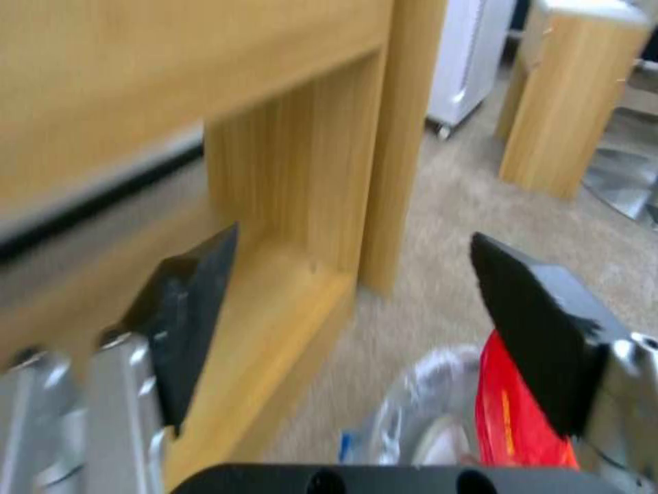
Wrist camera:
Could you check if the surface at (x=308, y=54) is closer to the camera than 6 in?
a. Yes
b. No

b

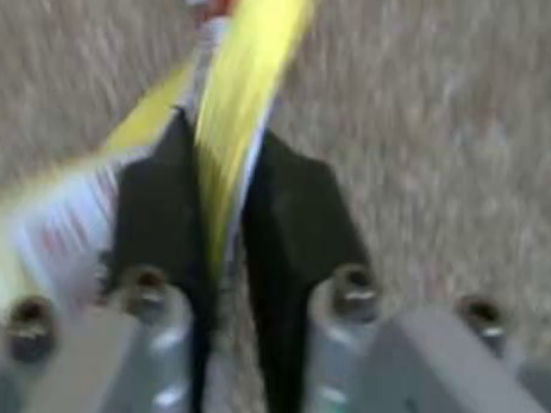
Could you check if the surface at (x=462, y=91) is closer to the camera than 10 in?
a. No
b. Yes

b

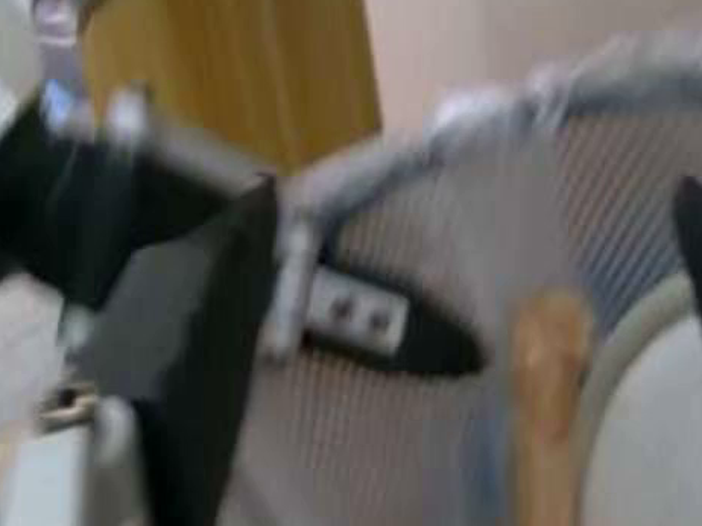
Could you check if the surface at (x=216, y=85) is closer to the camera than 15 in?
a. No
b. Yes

a

